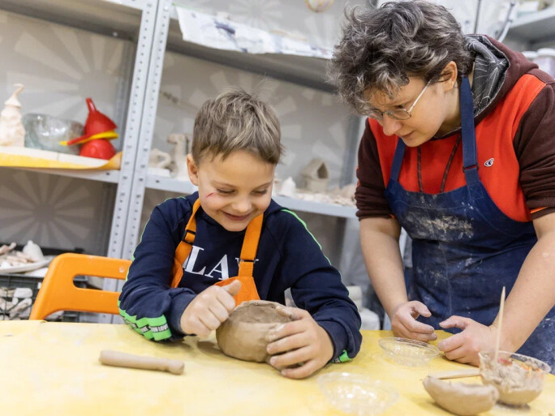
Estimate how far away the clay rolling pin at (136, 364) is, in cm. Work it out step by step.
Edges: (98, 357), (184, 367)
Physical span ~ 11.9 cm
Span in the image = sqrt((184 - 98)**2 + (367 - 357)**2) = 87 px
Focal length ~ 510 px
Depth = focal length * physical span / span in the image = 510 * 11.9 / 87 = 69.8 cm
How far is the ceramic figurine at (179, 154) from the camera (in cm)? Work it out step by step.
Edges: (177, 133), (177, 179)
Physical span ~ 19.6 cm
Span in the image = 179 - 133 = 46 px
Depth = focal length * physical span / span in the image = 510 * 19.6 / 46 = 217.3 cm
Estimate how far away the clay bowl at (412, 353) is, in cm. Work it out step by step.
Edges: (378, 344), (438, 355)
Physical span ~ 11.6 cm
Span in the image = sqrt((438 - 378)**2 + (355 - 344)**2) = 61 px
Depth = focal length * physical span / span in the image = 510 * 11.6 / 61 = 97.0 cm
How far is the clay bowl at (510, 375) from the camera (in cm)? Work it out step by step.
Edges: (479, 370), (550, 370)
Physical span ~ 10.4 cm
Span in the image = 550 - 479 = 71 px
Depth = focal length * physical span / span in the image = 510 * 10.4 / 71 = 74.7 cm
